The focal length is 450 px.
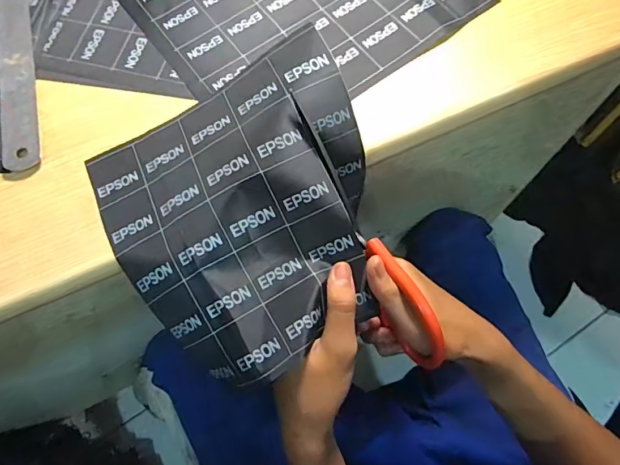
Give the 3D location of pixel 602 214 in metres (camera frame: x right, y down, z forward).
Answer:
(0.667, -0.040, 1.050)

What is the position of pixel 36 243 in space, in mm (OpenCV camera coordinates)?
(-197, 8, 317)

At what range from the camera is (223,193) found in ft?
0.983

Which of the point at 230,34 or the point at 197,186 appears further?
the point at 230,34

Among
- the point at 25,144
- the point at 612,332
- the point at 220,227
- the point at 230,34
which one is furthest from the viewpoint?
the point at 612,332

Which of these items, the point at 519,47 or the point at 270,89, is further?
the point at 519,47

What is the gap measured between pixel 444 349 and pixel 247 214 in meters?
0.159

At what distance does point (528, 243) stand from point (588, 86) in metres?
0.658

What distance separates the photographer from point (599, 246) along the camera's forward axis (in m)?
1.044

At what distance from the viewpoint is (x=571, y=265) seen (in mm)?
1044

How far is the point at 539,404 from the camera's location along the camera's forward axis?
0.342 metres

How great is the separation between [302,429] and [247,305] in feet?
0.296

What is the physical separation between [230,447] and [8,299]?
0.327 metres

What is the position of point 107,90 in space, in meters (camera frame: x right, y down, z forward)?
(-0.163, -0.114, 0.359)

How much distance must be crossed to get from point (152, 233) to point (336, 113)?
0.152 metres

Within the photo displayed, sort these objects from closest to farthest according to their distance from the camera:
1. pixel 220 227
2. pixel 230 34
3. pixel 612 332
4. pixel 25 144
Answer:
pixel 220 227
pixel 25 144
pixel 230 34
pixel 612 332

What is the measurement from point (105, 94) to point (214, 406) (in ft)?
1.215

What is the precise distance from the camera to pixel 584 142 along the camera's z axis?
1.074 meters

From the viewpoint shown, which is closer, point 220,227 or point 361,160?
point 220,227

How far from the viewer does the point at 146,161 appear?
33.1cm

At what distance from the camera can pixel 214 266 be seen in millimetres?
294

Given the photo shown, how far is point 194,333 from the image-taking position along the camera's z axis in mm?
299

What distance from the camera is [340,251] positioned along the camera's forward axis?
12.22 inches
